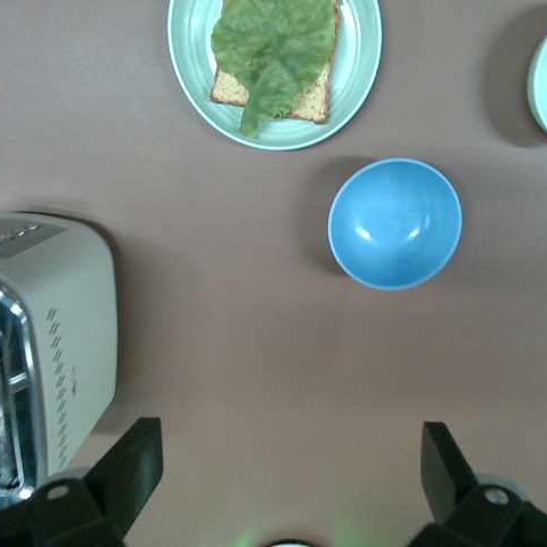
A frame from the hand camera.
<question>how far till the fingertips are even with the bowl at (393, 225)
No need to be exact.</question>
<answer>0.33 m</answer>
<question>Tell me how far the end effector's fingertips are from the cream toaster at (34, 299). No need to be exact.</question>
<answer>0.29 m</answer>
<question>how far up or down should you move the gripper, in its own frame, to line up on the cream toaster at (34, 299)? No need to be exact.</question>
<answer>0.03 m up</answer>
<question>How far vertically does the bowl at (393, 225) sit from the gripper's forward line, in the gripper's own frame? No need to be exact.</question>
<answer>0.09 m up</answer>
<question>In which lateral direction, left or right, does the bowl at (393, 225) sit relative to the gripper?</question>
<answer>right</answer>
